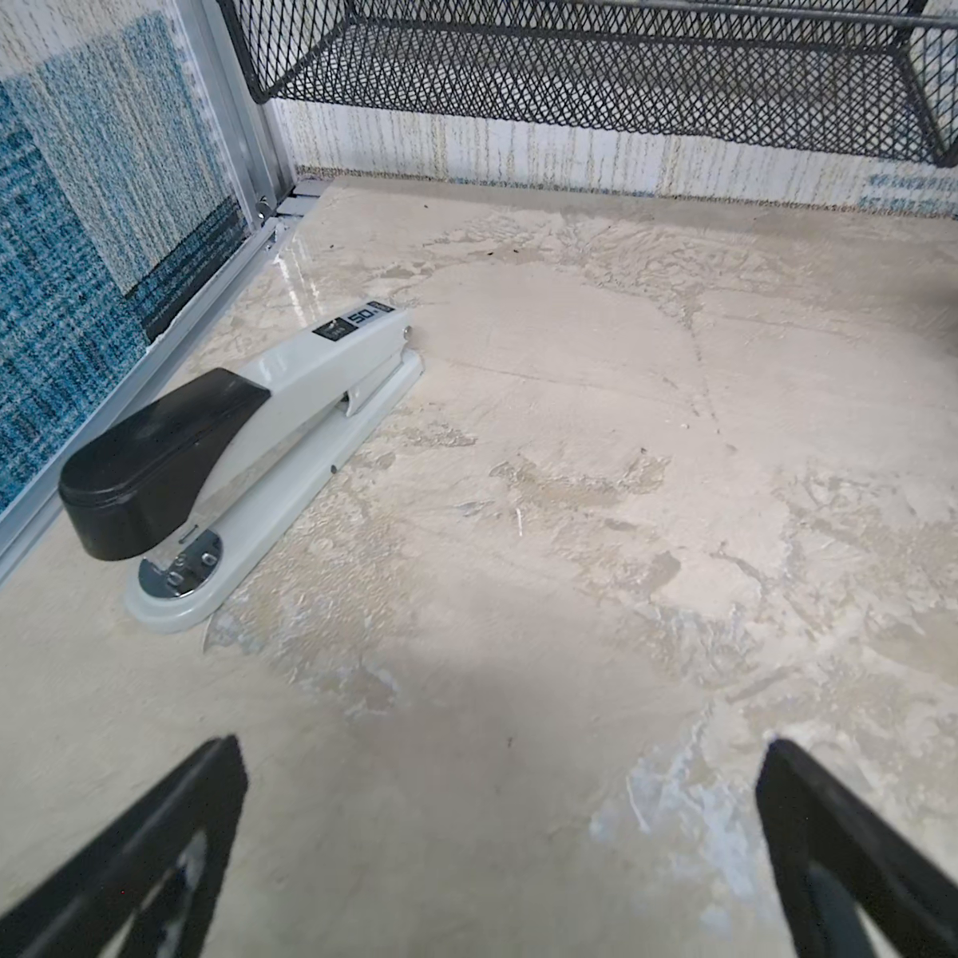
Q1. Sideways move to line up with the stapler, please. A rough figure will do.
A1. 10 centimetres to the left

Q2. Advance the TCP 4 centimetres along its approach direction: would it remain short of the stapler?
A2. yes

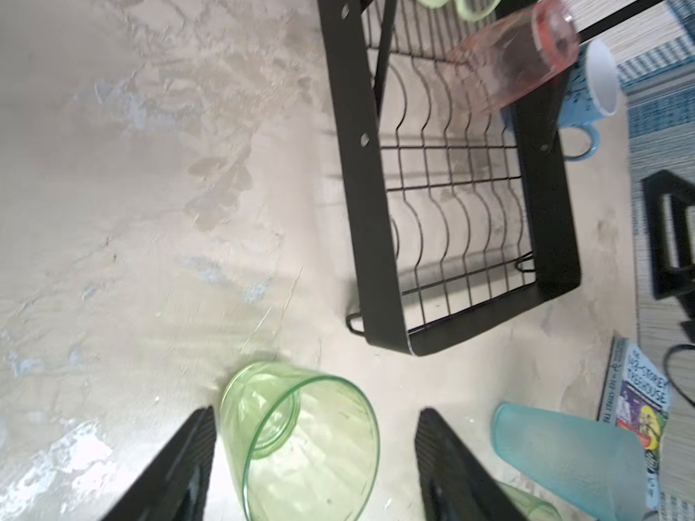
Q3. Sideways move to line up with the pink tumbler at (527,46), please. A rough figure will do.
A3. 19 centimetres to the right

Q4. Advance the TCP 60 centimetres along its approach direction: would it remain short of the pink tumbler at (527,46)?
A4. no

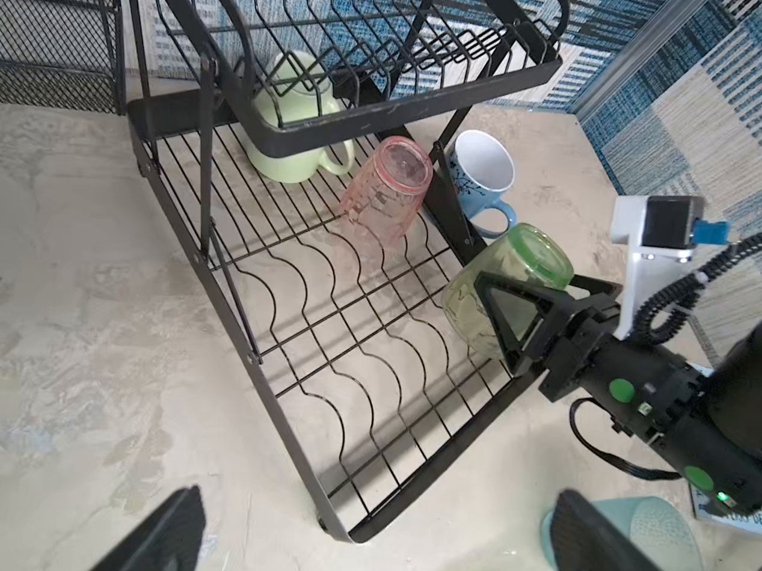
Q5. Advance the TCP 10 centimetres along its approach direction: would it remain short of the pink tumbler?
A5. yes

